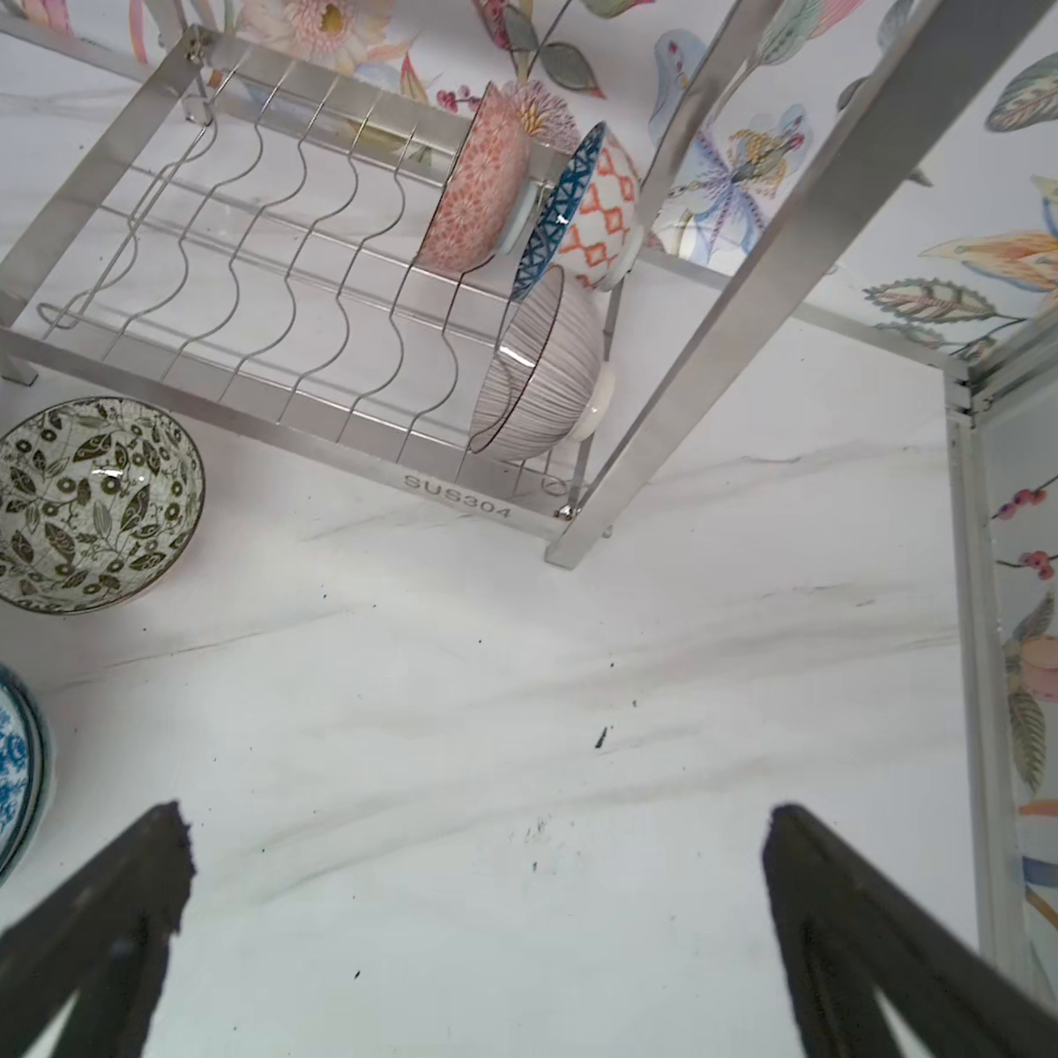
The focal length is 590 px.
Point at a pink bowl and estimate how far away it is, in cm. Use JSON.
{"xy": [490, 170], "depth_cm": 36.0}
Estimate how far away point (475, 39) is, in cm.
46.7
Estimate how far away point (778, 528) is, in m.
0.43
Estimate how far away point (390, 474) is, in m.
0.35
